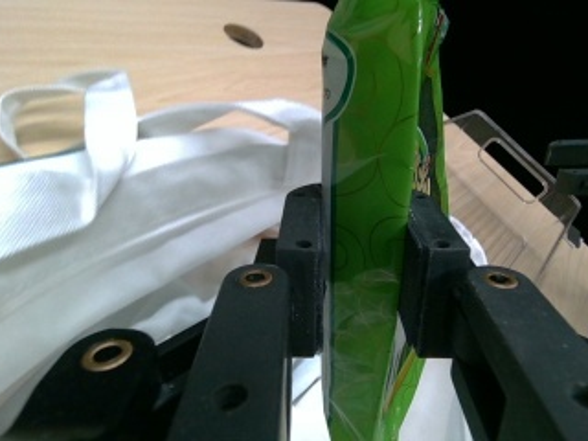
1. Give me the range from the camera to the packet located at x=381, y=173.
around 8.5 centimetres
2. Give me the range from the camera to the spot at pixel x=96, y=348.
around 6.4 centimetres
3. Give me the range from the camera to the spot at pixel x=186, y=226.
around 20.8 centimetres
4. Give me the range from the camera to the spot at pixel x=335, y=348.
around 9.9 centimetres
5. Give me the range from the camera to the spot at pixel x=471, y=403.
around 6.9 centimetres
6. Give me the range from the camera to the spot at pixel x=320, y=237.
around 9.0 centimetres
